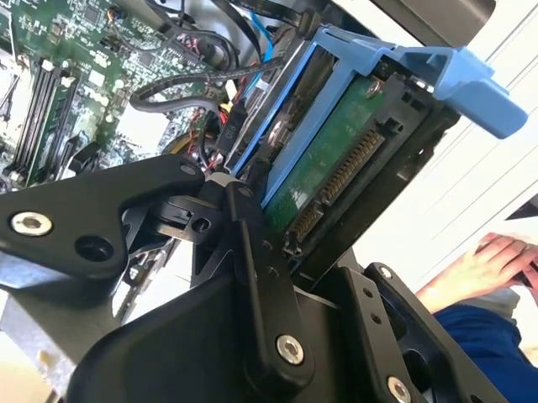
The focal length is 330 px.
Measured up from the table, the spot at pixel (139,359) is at 0.321 metres.
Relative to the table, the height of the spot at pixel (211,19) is 0.000 metres.
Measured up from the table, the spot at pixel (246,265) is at 0.293 metres.
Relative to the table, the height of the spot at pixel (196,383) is 0.322 metres.
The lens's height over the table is 0.355 metres.
